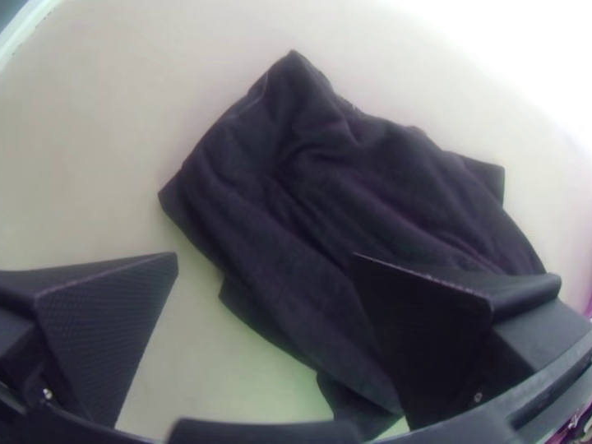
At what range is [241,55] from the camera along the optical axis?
24.0 cm

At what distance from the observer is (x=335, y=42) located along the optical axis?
239mm

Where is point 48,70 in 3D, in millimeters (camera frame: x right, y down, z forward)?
(-377, -223, 258)

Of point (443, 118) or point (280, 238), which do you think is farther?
point (443, 118)

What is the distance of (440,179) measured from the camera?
174mm

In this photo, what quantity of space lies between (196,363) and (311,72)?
0.793ft

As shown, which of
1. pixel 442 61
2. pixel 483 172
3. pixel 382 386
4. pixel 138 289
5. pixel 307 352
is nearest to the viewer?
pixel 138 289

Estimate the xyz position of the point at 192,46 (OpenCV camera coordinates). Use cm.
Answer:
(-10.8, -18.7, 24.5)

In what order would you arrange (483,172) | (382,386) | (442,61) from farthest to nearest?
(442,61) → (483,172) → (382,386)

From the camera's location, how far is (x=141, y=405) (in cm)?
19.0

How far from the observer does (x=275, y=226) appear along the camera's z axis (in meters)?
0.184

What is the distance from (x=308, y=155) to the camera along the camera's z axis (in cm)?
18.8

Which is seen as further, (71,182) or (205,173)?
(71,182)

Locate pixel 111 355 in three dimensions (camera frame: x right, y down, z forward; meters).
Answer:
(-0.050, 0.040, 0.060)

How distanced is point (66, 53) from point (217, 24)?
0.861ft

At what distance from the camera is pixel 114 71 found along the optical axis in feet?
0.806

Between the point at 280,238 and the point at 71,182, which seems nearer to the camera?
the point at 280,238

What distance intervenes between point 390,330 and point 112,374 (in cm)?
8.3

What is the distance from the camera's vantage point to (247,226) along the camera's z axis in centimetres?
18.3

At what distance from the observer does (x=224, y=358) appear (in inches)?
7.79

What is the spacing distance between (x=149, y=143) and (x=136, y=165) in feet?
0.080

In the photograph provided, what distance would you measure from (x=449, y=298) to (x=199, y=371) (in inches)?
8.13

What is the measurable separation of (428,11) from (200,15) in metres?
0.282
